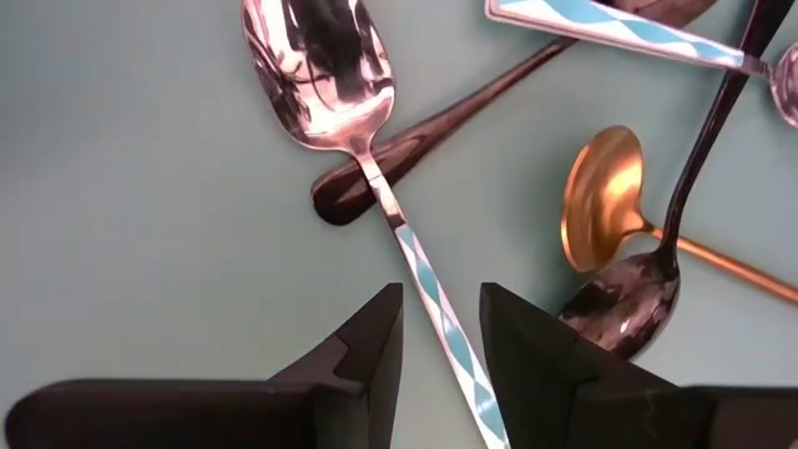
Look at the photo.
**Which edge of the photo, right or left, is the copper spoon located at (602, 198) nearer to?**
right

**If the arm is centered on the copper spoon located at (602, 198) and needs to be centered on the dark spoon located at (435, 131), does it move left or right in the camera view?**
left

